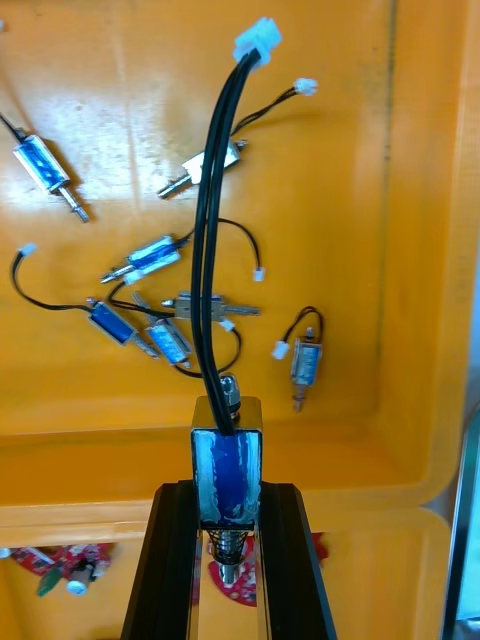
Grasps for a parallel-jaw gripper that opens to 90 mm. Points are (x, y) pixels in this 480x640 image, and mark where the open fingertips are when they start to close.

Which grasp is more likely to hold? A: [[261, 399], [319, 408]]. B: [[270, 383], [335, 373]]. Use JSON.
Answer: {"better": "B", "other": "slips"}

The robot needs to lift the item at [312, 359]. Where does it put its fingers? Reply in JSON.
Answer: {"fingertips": [[274, 356], [328, 369]]}

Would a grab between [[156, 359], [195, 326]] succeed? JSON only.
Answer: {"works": true}

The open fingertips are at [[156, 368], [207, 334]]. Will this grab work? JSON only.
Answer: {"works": true}

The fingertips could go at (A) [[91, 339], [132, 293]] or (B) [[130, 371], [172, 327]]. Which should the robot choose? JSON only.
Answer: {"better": "A", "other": "blocked"}

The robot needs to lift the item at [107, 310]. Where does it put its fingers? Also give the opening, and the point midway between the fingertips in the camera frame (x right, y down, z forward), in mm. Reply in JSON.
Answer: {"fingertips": [[110, 344], [133, 301]], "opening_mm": 34, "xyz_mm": [-71, 9, 257]}

